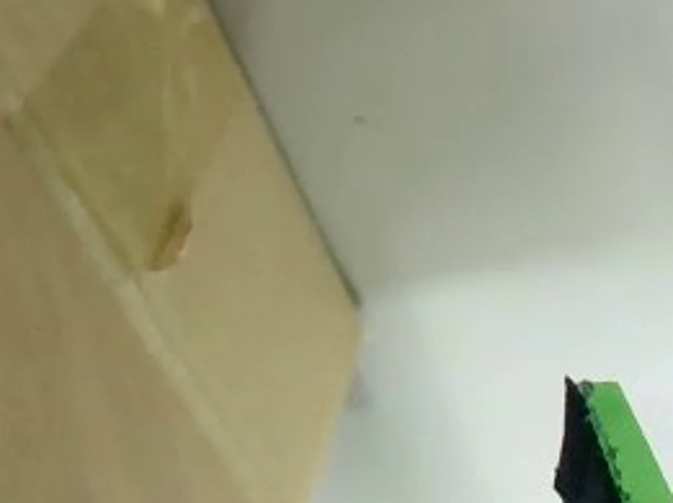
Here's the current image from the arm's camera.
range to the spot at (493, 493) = 39.3 cm
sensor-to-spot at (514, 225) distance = 30.3 cm
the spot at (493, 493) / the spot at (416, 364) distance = 8.2 cm
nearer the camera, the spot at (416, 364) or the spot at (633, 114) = the spot at (633, 114)
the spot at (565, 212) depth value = 29.5 cm
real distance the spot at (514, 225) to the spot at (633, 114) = 5.6 cm
